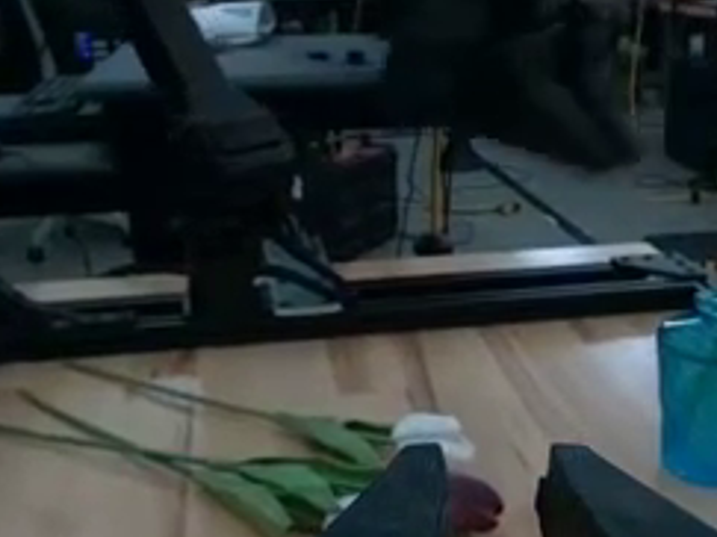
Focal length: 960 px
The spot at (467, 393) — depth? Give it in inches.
23.7 in
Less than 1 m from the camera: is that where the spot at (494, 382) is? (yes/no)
yes
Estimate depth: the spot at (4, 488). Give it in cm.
51.5 cm
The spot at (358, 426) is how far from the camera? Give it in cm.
56.2 cm
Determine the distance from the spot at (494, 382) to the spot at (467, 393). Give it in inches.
1.0 in
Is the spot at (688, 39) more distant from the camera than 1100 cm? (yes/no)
no
